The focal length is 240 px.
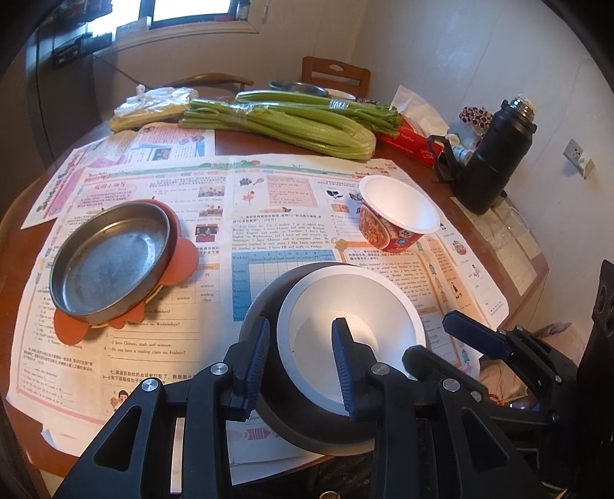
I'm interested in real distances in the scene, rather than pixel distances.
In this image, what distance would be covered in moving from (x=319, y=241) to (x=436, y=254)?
0.574ft

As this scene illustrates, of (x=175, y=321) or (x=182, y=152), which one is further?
(x=182, y=152)

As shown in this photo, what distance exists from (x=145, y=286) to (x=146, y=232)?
0.079 m

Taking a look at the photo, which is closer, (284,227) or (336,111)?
(284,227)

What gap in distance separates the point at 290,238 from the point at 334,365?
13.9 cm

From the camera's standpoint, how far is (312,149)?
0.395 meters

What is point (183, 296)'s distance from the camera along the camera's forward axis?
7.64 inches

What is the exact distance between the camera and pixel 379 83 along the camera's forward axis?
0.989m

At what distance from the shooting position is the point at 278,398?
12.4 cm

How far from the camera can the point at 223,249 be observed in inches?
9.13

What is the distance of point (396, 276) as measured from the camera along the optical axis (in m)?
0.254

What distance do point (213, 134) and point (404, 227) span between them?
380mm

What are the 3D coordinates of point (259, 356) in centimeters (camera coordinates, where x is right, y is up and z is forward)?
(-1.8, -3.9, 9.3)

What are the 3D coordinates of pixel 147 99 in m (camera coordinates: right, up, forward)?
(-0.364, 0.383, 0.362)

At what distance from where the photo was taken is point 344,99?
0.540 meters

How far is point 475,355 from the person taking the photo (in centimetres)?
21.2

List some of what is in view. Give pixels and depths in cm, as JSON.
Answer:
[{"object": "newspaper", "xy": [268, 215], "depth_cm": 27.2}, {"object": "white bowl", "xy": [378, 313], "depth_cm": 19.0}, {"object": "metal bowl", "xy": [268, 406], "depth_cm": 12.1}]

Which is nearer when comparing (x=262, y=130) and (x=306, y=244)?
(x=306, y=244)
